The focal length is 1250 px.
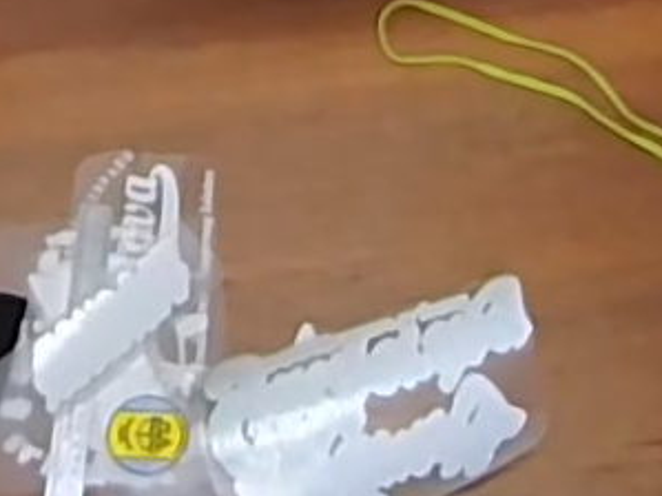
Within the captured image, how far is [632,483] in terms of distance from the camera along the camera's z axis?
0.87 meters

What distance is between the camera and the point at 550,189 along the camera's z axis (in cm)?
97.2

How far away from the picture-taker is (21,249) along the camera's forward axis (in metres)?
0.90

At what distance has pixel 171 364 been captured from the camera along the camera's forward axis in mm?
874

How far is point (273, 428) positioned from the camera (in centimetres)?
86.2

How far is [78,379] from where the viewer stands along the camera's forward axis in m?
0.86

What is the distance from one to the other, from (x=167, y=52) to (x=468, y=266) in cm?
28.7

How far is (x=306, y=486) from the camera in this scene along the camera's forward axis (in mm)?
851

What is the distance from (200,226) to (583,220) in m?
0.29

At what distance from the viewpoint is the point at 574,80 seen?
0.99m

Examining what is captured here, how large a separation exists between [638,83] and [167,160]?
0.37 metres

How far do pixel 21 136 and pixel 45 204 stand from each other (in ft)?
0.20

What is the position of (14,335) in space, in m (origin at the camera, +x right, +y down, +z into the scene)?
(-0.224, 0.062, 0.869)

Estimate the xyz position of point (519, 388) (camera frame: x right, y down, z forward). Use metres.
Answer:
(0.129, 0.098, 0.889)

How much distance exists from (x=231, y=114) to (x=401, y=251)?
17.1cm

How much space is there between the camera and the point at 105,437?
85.1 centimetres

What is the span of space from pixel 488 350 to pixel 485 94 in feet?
0.71

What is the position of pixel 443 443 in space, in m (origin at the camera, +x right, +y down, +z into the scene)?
(0.076, 0.134, 0.868)
